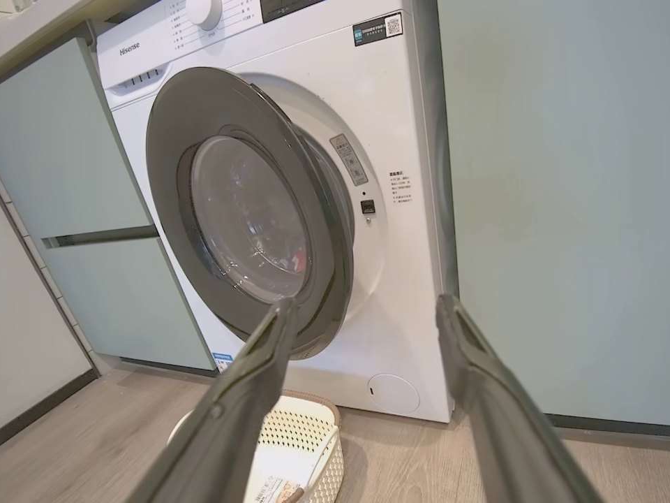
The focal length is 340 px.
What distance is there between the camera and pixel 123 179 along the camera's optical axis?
78.1 cm

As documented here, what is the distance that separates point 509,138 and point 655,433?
22.82 inches

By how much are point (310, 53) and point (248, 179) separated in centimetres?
25.2

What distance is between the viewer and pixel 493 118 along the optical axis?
0.434m

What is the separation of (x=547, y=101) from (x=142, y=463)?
3.614 feet

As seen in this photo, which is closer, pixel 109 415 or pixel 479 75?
pixel 479 75

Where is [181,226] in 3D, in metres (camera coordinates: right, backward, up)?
(-0.317, -0.730, 0.051)

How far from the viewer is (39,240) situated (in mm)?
1076

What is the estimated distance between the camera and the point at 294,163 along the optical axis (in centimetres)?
46.7

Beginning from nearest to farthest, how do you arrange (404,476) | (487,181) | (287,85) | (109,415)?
1. (487,181)
2. (287,85)
3. (404,476)
4. (109,415)

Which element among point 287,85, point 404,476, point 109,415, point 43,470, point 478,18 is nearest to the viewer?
point 478,18

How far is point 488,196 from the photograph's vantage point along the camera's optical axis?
477 mm

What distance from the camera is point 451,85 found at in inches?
17.25

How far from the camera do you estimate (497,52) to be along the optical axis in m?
0.404

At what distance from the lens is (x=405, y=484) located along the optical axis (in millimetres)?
615

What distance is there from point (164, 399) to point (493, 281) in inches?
40.27

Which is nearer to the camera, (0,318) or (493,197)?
(493,197)

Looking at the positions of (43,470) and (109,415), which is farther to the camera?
(109,415)

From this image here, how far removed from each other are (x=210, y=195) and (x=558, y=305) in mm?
663

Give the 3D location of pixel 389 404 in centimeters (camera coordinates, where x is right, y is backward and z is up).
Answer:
(11.8, -73.1, -33.1)

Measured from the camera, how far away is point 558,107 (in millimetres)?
401

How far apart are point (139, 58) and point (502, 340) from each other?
0.811m

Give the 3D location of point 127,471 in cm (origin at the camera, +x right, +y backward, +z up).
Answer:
(-48.8, -82.0, -51.9)
